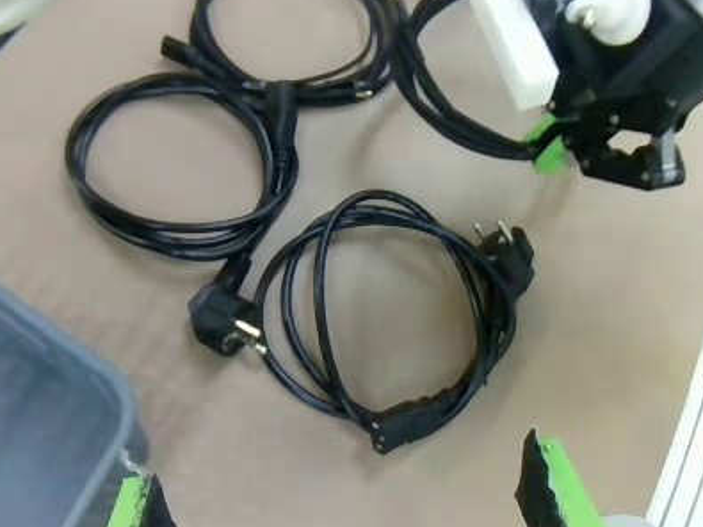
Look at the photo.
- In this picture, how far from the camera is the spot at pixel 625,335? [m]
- 0.444 metres
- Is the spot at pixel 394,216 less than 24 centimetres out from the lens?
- no
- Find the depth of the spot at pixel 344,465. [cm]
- 38.0 centimetres
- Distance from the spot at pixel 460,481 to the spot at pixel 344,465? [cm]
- 7.5 centimetres
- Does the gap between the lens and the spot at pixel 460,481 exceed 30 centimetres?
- yes
